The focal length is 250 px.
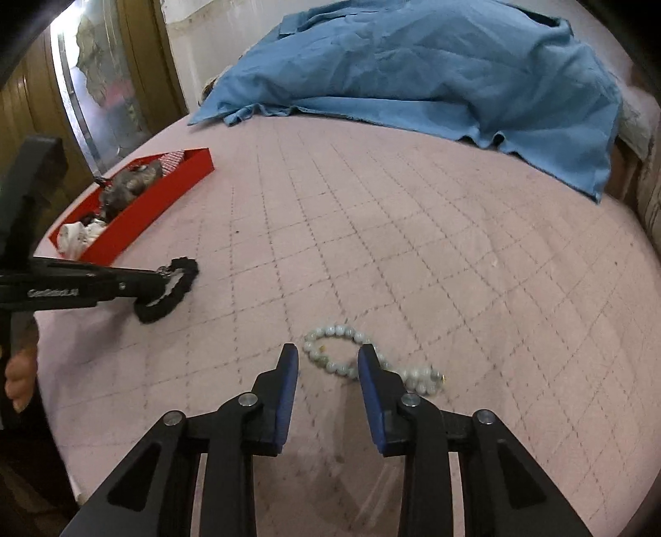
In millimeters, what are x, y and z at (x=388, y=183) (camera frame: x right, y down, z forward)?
(63, -101, 235)

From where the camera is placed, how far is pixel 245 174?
27.9cm

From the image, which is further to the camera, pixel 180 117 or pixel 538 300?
pixel 180 117

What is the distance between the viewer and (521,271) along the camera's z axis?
15.1 centimetres

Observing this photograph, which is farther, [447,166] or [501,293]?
[447,166]

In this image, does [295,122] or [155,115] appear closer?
[295,122]

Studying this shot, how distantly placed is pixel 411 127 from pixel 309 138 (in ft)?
0.561

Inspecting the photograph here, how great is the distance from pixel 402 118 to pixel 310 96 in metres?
0.219

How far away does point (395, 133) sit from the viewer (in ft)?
1.091

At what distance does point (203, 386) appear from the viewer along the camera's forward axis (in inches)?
4.78

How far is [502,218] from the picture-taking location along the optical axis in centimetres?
19.0

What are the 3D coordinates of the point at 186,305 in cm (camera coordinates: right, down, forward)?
(-9.9, 1.5, 16.0)

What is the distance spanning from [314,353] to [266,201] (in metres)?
0.164

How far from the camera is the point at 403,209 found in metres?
0.206

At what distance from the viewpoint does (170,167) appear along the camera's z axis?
0.898 ft

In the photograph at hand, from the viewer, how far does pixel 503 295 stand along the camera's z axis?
0.462 feet

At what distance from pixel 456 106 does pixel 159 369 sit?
53.7 centimetres
